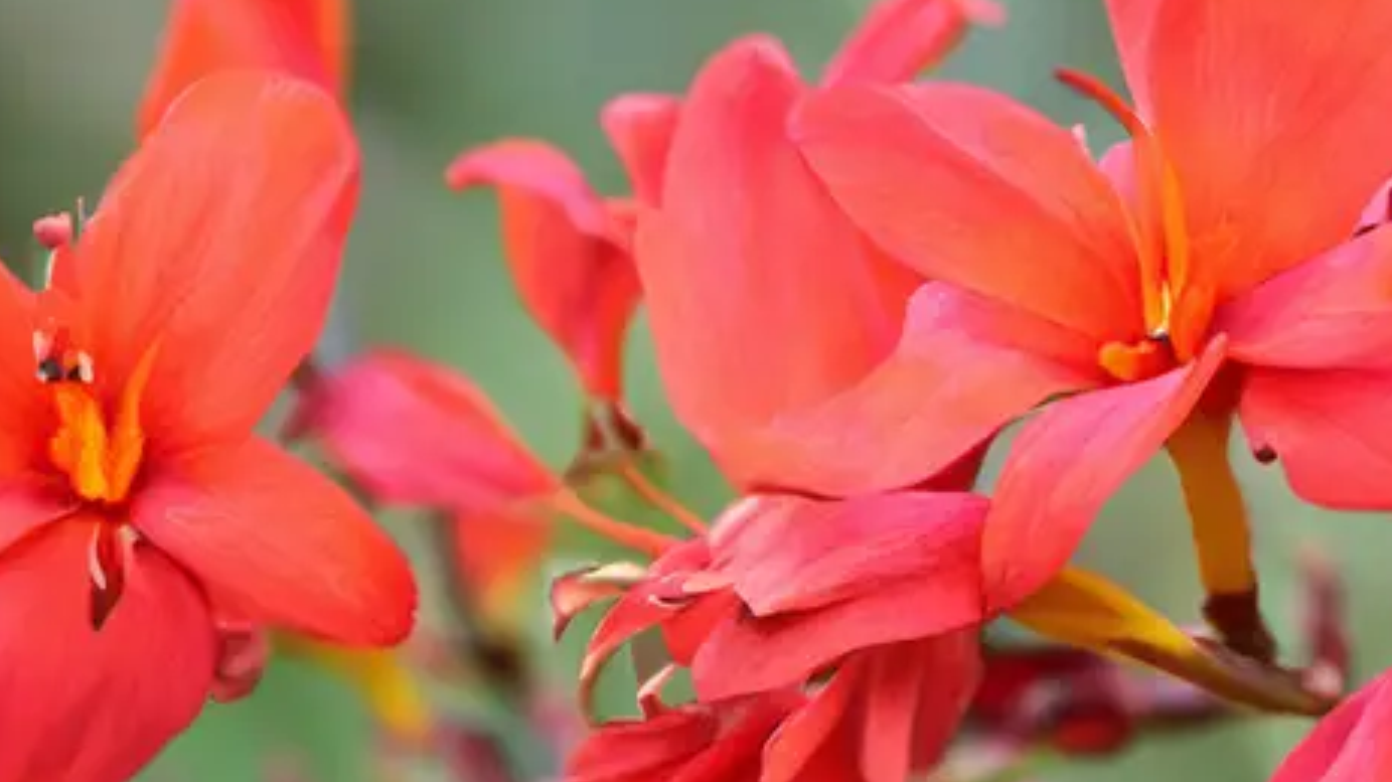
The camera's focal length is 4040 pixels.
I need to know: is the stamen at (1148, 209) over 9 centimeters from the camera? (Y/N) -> Y
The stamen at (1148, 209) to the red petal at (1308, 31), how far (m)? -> 0.013 meters
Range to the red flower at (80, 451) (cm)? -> 20.9 centimeters
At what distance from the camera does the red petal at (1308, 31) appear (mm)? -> 191 millimeters
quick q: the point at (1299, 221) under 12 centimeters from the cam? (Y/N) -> N
